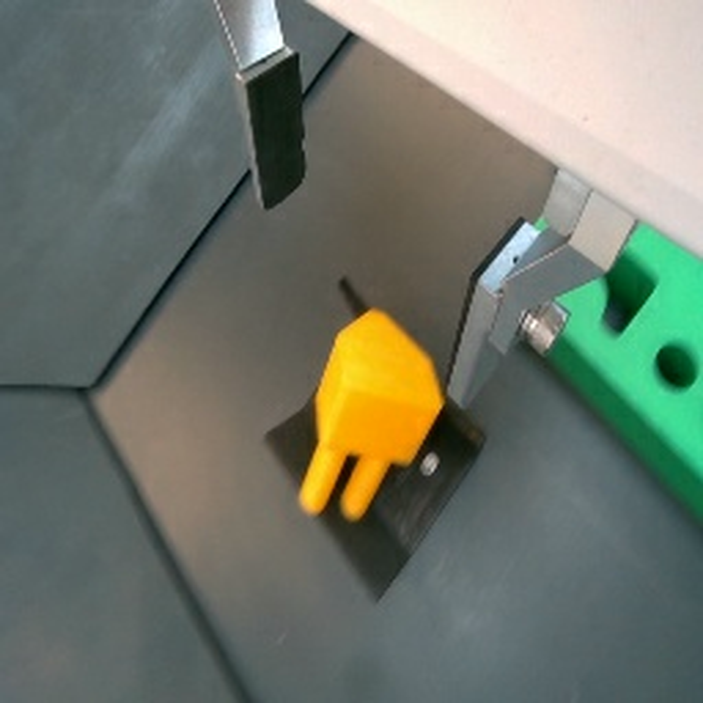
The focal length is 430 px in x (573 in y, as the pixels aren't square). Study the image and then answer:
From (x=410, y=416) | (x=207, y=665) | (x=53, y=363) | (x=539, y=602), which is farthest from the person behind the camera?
(x=53, y=363)

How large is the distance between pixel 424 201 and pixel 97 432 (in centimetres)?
33.9

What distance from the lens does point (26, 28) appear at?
34.4 centimetres

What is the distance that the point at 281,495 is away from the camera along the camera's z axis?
349mm

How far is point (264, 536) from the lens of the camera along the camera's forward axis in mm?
345

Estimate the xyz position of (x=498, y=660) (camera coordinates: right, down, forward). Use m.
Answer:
(0.105, 0.157, 0.287)

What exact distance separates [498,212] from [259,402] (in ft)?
0.761

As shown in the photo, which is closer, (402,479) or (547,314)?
(547,314)

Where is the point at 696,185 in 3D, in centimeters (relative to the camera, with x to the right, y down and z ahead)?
(5.3, -1.9, 6.4)

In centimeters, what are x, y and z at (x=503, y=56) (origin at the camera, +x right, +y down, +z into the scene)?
(2.8, -3.9, 7.5)

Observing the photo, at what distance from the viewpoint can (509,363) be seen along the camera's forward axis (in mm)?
323

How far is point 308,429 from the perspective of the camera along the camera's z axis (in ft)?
1.120

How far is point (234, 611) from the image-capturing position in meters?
0.340

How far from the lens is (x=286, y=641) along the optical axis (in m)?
0.325

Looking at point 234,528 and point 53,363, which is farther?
point 53,363

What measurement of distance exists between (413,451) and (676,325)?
0.167 m

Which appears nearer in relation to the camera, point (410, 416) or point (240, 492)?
point (410, 416)

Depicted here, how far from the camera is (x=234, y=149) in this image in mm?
405

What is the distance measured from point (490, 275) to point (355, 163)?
30.2cm

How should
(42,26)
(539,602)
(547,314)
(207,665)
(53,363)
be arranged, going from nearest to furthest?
(547,314)
(539,602)
(207,665)
(42,26)
(53,363)

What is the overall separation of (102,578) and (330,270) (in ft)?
0.858

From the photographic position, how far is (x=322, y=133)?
1.335 ft

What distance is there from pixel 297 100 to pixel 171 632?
1.024ft
